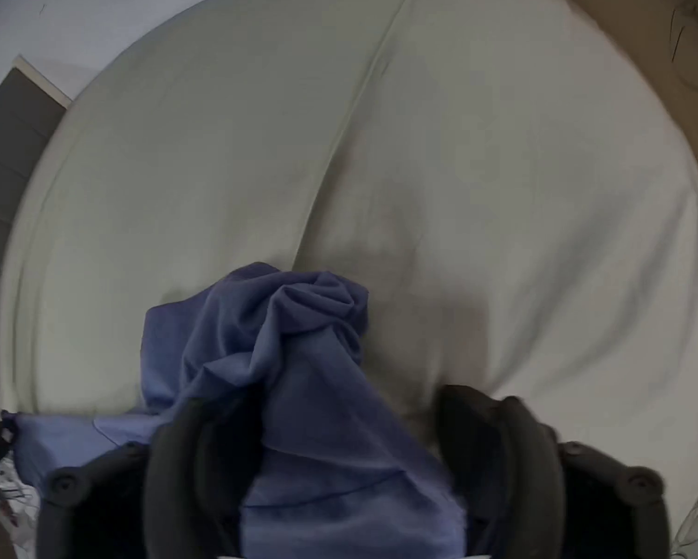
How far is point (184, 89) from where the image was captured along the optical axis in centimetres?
15.1

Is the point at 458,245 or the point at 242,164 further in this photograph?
the point at 242,164

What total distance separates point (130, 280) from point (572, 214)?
228 mm

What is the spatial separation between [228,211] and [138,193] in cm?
8.6

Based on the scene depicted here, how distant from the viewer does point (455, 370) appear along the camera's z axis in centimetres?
9.0

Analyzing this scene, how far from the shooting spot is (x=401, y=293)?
0.096 metres

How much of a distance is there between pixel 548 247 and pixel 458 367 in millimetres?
62

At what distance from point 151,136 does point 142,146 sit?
0.010m

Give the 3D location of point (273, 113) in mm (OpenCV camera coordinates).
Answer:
(-42, -91, 122)

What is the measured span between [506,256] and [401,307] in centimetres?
4.6

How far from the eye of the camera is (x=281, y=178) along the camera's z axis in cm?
11.2

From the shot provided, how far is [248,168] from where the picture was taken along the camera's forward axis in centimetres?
11.6

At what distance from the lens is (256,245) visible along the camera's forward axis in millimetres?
107

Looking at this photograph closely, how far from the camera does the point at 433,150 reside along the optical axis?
0.340 ft

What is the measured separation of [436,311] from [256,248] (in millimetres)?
77

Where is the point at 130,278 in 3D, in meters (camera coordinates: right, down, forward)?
(-0.124, -0.001, 0.116)

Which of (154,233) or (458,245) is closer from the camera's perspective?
(458,245)

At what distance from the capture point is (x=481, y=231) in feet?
0.307

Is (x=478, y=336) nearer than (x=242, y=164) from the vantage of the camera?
Yes

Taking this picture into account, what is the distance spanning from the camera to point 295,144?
11.5 cm

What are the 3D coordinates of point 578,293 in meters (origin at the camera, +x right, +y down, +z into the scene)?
(0.095, 0.006, 0.083)
